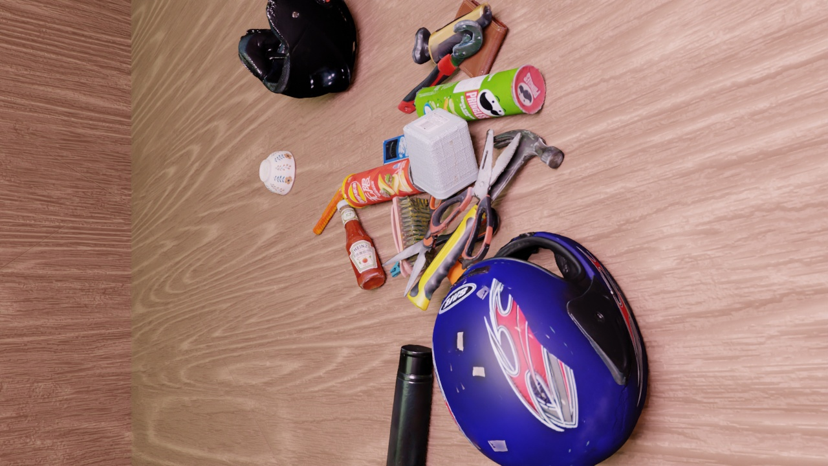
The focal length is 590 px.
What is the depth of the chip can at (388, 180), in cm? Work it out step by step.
Opposite edges: (342, 192), (411, 176)
Actual size parallel to the image plane ≈ 13.5 cm
Size in pixels = √((411 - 342)² + (192 - 176)²) = 71 px
Depth = focal length × actual size / size in pixels = 590 × 13.5 / 71 = 112.2 cm
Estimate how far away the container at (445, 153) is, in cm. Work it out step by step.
Opposite edges: (428, 111), (449, 196)
Actual size parallel to the image plane ≈ 14.3 cm
Size in pixels = √((449 - 428)² + (196 - 111)²) = 88 px
Depth = focal length × actual size / size in pixels = 590 × 14.3 / 88 = 95.9 cm
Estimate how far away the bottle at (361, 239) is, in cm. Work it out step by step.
Opposite edges: (341, 200), (375, 288)
Actual size parallel to the image plane ≈ 19.3 cm
Size in pixels = √((375 - 341)² + (288 - 200)²) = 94 px
Depth = focal length × actual size / size in pixels = 590 × 19.3 / 94 = 121.1 cm
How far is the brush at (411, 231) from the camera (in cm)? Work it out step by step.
Opposite edges: (409, 195), (408, 275)
Actual size parallel to the image plane ≈ 14.5 cm
Size in pixels = √((409 - 408)² + (275 - 195)²) = 80 px
Depth = focal length × actual size / size in pixels = 590 × 14.5 / 80 = 106.9 cm
